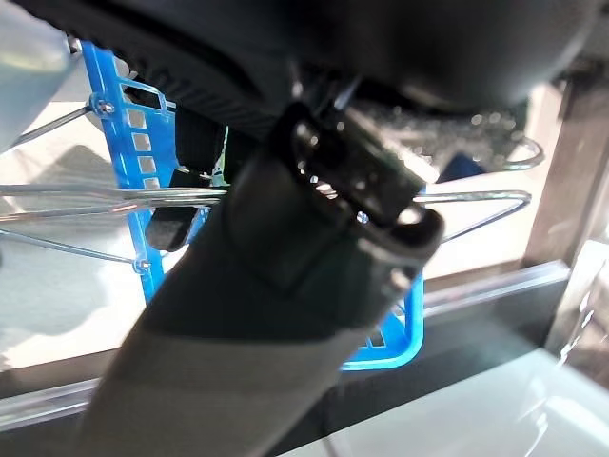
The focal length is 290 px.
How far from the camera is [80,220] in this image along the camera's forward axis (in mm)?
482

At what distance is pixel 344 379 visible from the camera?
26.14 inches

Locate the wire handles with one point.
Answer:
(87, 190)

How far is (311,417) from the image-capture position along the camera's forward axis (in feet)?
2.184

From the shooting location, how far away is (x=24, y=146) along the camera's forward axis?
0.424m

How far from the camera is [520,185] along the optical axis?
86.3 centimetres

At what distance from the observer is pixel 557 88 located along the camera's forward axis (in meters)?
0.790

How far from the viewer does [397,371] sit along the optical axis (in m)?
0.725
